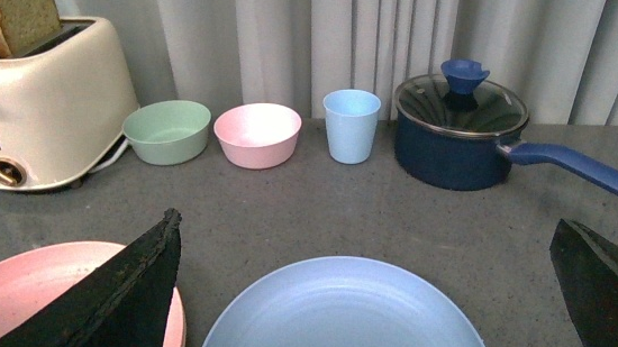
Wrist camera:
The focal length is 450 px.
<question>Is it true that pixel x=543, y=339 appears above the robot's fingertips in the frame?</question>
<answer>No</answer>
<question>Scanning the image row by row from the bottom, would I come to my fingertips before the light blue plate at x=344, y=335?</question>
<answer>No</answer>
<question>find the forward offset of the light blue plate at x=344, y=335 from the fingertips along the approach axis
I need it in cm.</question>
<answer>Around 16.6 cm</answer>
